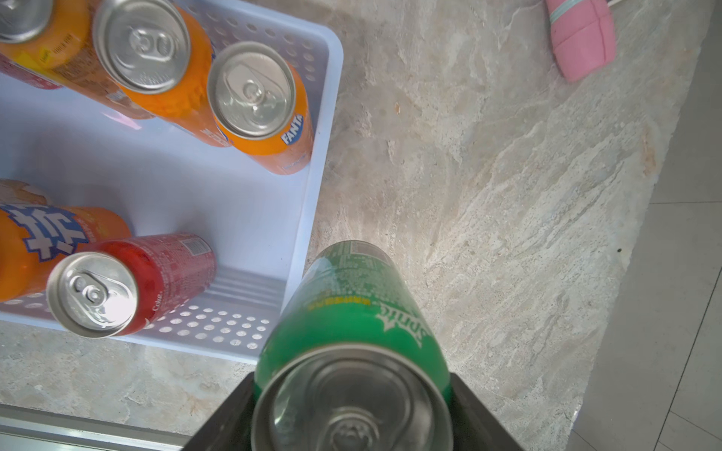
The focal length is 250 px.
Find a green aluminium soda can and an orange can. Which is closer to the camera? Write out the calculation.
Green aluminium soda can: pixel (354, 379), depth ~ 6.9 cm
Orange can: pixel (151, 41), depth ~ 15.4 cm
Comparison: 6.9 < 15.4
Closer to the camera: green aluminium soda can
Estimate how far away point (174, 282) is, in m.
0.20
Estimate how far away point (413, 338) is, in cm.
7.2
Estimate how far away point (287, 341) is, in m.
0.07
